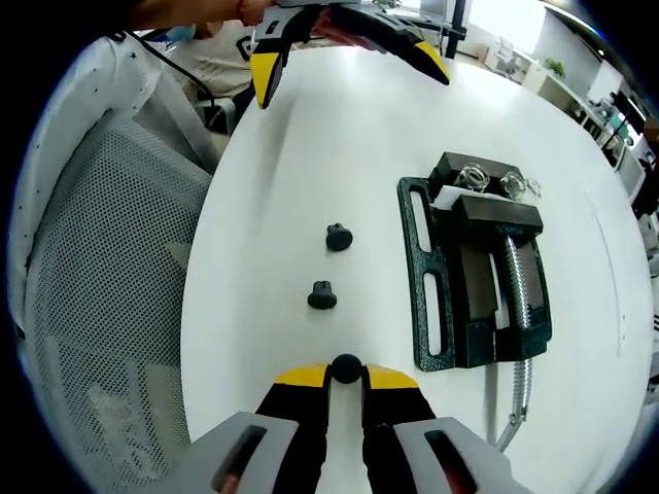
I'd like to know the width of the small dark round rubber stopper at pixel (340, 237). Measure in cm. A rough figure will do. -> 2 cm.
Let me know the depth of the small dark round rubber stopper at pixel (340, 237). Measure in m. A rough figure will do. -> 0.15 m.
